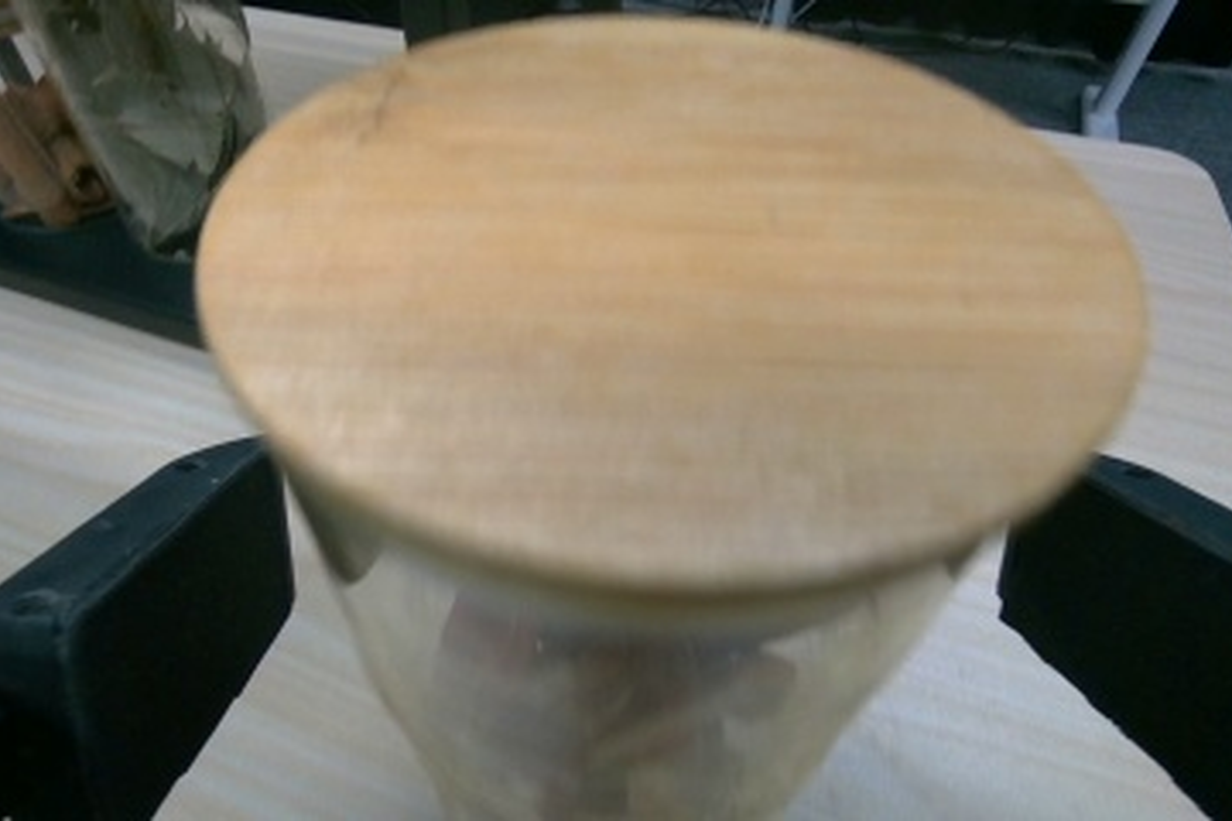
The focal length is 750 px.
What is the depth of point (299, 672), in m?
0.190
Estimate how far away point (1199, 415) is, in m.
0.250
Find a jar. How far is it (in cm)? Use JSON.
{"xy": [148, 59], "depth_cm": 23.1}
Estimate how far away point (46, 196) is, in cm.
28.4
